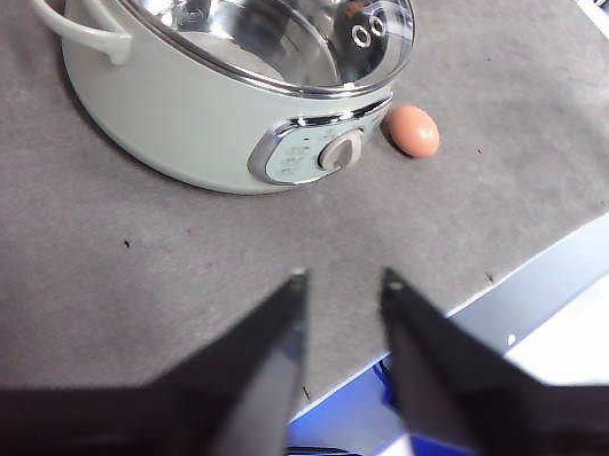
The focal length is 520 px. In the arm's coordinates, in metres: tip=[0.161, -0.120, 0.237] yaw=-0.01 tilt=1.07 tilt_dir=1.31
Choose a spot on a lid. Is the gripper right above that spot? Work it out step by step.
Lid: pixel (295, 6)
Spot straight below the gripper: (177, 454)
Gap right in the picture ≈ 0.024 m
Gap up in the picture ≈ 0.356 m
Picture right, in the arm's axes = (cos(yaw), sin(yaw)) = (cos(-0.01), sin(-0.01)) = (1.000, -0.010)
Picture up, in the arm's axes = (-sin(yaw), cos(yaw)) = (0.010, 1.000)
Move = gap right × picture right + gap up × picture up = 0.024 × (1.000, -0.010) + 0.356 × (0.010, 1.000) = (0.028, 0.356) m
Target = tip + move = (0.161, -0.120) + (0.028, 0.356) = (0.189, 0.236) m
Distance to move = √(0.028² + 0.356²) = 0.357 m
Lined up (within 0.02 m)? 0.357 ≥ 0.02, so no
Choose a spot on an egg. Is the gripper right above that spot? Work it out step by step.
Egg: pixel (414, 132)
Spot straight below the gripper: (177, 454)
Gap right in the picture ≈ 0.172 m
Gap up in the picture ≈ 0.297 m
Picture right, in the arm's axes = (cos(yaw), sin(yaw)) = (cos(-0.01), sin(-0.01)) = (1.000, -0.010)
Picture up, in the arm's axes = (-sin(yaw), cos(yaw)) = (0.010, 1.000)
Move = gap right × picture right + gap up × picture up = 0.172 × (1.000, -0.010) + 0.297 × (0.010, 1.000) = (0.175, 0.295) m
Target = tip + move = (0.161, -0.120) + (0.175, 0.295) = (0.336, 0.175) m
Distance to move = √(0.175² + 0.295²) = 0.343 m
Lined up (within 0.02 m)? 0.343 ≥ 0.02, so no
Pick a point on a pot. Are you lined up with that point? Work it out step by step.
Pot: pixel (239, 38)
Spot straight below the gripper: (177, 454)
Gap right in the picture ≈ -0.013 m (measured parallel to the ground, though from here the point appears right of the landing spot)
Gap up in the picture ≈ 0.345 m
Picture right, in the arm's axes = (cos(yaw), sin(yaw)) = (cos(-0.01), sin(-0.01)) = (1.000, -0.010)
Picture up, in the arm's axes = (-sin(yaw), cos(yaw)) = (0.010, 1.000)
Move = gap right × picture right + gap up × picture up = -0.013 × (1.000, -0.010) + 0.345 × (0.010, 1.000) = (-0.010, 0.345) m
Target = tip + move = (0.161, -0.120) + (-0.010, 0.345) = (0.151, 0.225) m
Distance to move = √((-0.010)² + 0.345²) = 0.345 m
Lined up (within 0.02 m)? 0.345 ≥ 0.02, so no
